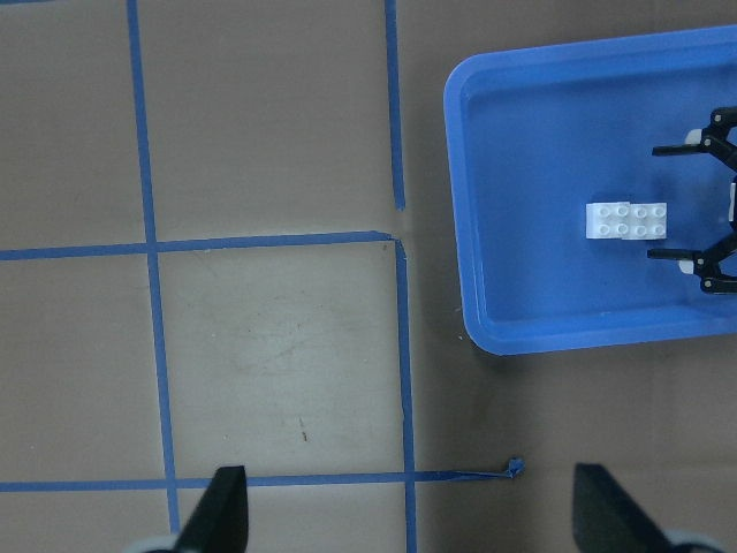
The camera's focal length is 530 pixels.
How far is the tray at (575, 341) beyond where the jaws currently end, along the gripper axis, in inches? Leave out the unit.
12.7
Sideways move to line up with the tray at (575, 341), please. (Unit: inches) Leave out the unit. Positive means left.
-6.8
